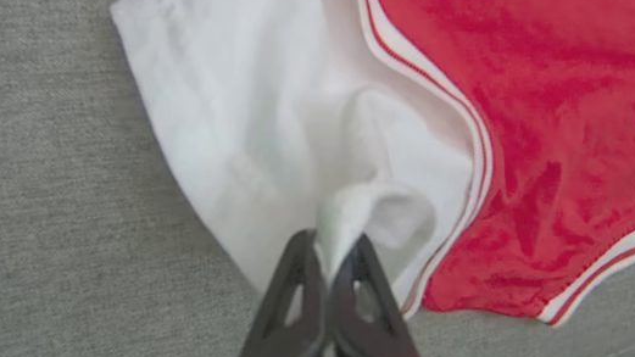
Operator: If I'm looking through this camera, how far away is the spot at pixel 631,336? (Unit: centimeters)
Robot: Around 25.8 centimeters.
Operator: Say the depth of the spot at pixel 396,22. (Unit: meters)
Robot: Around 0.195 meters.
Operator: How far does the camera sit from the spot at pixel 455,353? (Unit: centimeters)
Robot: Around 21.8 centimeters.
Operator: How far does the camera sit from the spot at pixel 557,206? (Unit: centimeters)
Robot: Around 22.1 centimeters.
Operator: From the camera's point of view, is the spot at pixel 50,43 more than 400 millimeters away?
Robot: No.
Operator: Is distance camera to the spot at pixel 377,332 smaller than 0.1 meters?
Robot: Yes.
